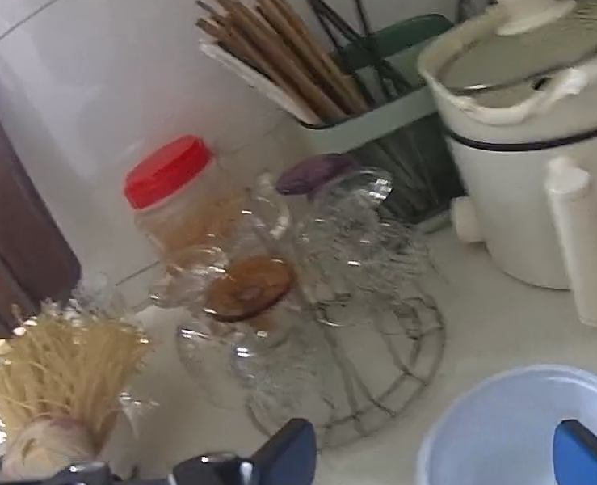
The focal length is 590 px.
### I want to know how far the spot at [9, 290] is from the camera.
55.4 cm

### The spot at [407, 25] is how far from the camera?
55.1 cm

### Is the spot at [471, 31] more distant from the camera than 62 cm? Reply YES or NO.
NO

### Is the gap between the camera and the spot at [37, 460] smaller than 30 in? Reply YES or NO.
YES

